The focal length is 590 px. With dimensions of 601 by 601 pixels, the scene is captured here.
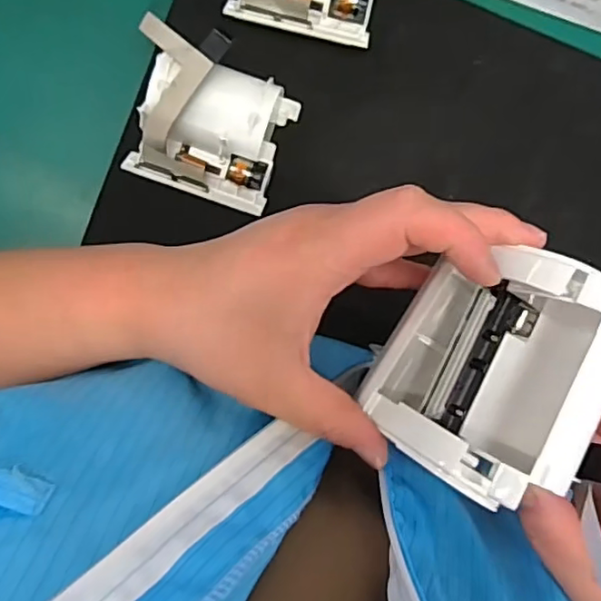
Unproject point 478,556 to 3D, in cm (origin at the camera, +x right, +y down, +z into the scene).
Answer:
(7.0, 10.1, 23.3)

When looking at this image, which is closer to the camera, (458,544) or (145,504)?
(145,504)

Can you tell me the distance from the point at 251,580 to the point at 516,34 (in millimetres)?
319

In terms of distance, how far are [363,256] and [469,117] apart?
0.607 feet

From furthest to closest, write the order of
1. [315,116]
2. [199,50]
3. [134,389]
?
[315,116] > [199,50] > [134,389]

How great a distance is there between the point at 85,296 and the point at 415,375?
0.14m

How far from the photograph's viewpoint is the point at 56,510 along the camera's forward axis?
0.18m

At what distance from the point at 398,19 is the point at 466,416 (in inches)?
8.90

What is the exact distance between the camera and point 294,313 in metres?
0.21

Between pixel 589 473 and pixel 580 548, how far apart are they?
0.03 meters

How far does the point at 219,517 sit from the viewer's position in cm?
19.6

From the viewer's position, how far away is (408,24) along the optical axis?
0.33 metres

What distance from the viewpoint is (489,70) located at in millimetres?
341

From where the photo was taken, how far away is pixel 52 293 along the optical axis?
23.9cm

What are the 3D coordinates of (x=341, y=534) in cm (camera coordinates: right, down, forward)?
(1.5, 8.4, 21.2)

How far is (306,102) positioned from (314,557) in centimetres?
24.1

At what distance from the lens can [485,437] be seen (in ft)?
0.77

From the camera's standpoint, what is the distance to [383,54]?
0.33 m

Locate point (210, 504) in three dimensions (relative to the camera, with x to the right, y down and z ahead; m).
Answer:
(-0.030, 0.069, 0.199)

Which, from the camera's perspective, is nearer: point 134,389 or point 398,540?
point 398,540

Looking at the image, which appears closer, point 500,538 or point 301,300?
point 301,300

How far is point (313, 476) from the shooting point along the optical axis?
0.23 metres

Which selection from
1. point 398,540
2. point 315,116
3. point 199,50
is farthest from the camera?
point 315,116
